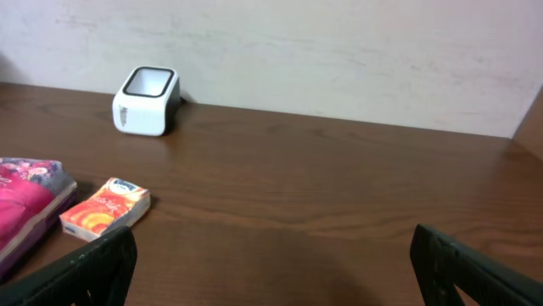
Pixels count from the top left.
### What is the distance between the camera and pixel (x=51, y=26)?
Roughly 20.9 in.

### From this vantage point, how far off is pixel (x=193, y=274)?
Roughly 10.2 in.

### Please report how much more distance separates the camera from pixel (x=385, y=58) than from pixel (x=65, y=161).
Roughly 5.5 in.

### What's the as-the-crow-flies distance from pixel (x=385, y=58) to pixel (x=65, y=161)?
Roughly 22.3 in.

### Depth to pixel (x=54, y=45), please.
Roughly 21.6 in.

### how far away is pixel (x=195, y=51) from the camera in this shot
Roughly 21.3 in.

